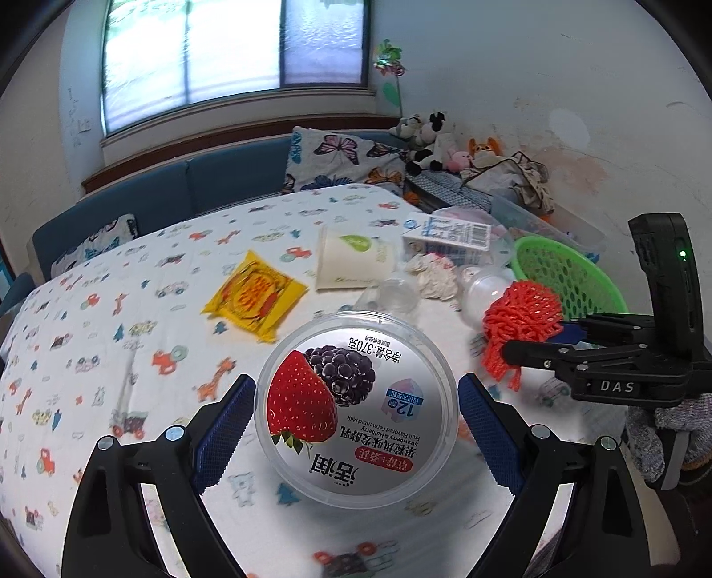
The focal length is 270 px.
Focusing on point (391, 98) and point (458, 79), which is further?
point (391, 98)

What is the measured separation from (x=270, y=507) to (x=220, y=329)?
7.44 inches

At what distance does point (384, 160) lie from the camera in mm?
1204

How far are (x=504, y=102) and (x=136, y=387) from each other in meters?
1.49

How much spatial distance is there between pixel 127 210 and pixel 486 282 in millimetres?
1413

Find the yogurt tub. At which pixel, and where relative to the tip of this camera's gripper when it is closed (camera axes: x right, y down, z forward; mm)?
(357, 403), offset (1, 5, -27)

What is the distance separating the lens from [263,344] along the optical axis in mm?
257

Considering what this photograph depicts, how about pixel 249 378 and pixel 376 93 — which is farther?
pixel 376 93

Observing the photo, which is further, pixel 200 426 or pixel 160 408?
pixel 160 408

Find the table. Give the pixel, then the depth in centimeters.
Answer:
[134,320], 27.1 centimeters

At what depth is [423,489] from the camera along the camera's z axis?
158 mm

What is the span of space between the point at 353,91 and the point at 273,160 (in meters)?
1.14

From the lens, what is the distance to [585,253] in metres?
0.59

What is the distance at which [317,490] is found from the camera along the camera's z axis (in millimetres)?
94

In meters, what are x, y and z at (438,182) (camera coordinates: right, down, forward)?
(0.401, -0.584, 1.196)

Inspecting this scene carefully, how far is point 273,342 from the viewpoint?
259 millimetres

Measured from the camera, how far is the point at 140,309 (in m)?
0.29

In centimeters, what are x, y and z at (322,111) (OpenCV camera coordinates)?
(-23.6, -139.2, 163.3)

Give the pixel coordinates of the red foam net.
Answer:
[521,318]

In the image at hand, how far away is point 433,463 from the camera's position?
0.09 meters

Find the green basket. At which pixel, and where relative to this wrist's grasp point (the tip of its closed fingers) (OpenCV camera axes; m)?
(565, 271), offset (0.445, -0.100, 0.321)
